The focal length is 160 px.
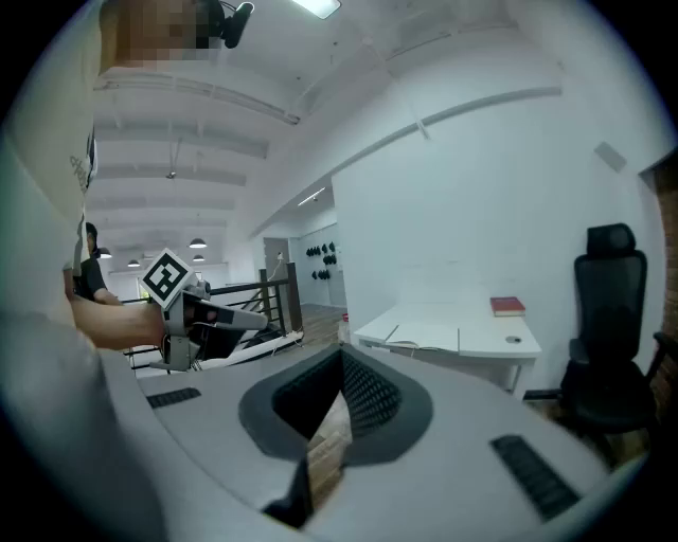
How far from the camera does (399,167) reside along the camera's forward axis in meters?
1.091

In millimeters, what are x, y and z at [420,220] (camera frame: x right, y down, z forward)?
(578, -340, 1045)

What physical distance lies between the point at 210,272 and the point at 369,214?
654.0cm

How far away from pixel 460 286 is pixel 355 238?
0.935 metres

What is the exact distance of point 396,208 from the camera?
115.6 cm

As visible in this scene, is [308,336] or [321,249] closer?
[308,336]

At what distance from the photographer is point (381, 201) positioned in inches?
48.60

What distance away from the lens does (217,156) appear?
8.174ft

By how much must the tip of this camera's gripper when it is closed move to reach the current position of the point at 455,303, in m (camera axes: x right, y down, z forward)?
(0.778, 0.179, 0.809)

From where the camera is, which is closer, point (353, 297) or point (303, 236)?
point (353, 297)

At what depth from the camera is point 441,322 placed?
2.305ft

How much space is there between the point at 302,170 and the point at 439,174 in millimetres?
1641

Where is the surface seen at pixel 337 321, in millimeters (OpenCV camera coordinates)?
(-28, 1059, 3108)

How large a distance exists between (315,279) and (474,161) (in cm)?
452.4

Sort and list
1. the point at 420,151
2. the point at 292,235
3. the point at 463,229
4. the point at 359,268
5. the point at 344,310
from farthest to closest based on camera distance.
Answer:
the point at 292,235 > the point at 344,310 > the point at 359,268 > the point at 420,151 > the point at 463,229

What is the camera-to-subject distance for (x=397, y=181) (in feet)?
3.677

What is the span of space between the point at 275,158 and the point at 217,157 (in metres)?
1.532

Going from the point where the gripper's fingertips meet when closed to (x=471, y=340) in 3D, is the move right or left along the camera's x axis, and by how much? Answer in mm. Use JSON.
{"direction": "right", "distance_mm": 511}

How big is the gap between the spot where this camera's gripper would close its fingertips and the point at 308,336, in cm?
271.8

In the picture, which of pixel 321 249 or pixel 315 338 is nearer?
pixel 315 338

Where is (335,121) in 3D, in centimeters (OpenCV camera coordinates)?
(-3.9, -167.4, 144.0)

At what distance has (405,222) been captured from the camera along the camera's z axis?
112.2 centimetres

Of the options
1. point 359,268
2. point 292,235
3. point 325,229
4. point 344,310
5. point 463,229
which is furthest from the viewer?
point 292,235

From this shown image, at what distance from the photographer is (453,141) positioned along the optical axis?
2.577 feet

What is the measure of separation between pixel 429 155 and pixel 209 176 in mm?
4517

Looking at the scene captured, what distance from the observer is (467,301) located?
0.856 meters

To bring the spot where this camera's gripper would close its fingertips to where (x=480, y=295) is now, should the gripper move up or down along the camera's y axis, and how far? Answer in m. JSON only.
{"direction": "down", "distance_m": 0.119}
